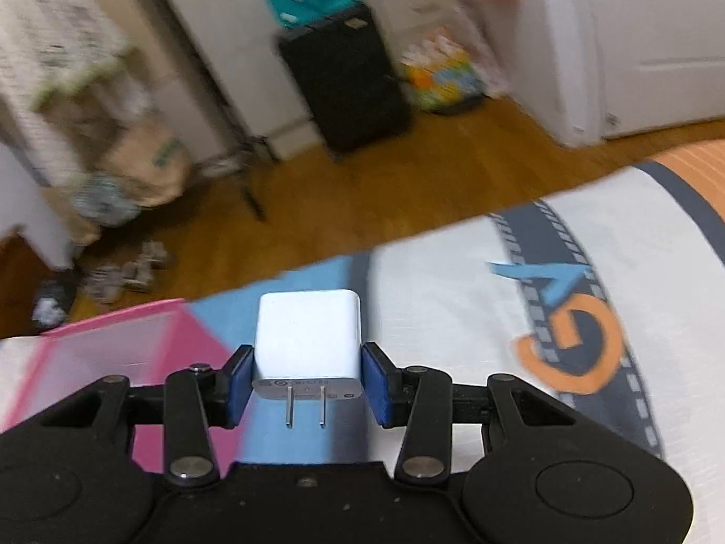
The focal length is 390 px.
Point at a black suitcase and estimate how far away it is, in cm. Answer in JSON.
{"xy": [336, 58], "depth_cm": 120.1}
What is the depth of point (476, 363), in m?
0.242
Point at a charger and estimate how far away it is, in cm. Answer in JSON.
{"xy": [306, 332], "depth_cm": 12.9}
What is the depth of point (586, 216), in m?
0.280
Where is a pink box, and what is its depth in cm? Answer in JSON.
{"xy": [145, 342], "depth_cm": 31.7}
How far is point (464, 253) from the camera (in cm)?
32.3
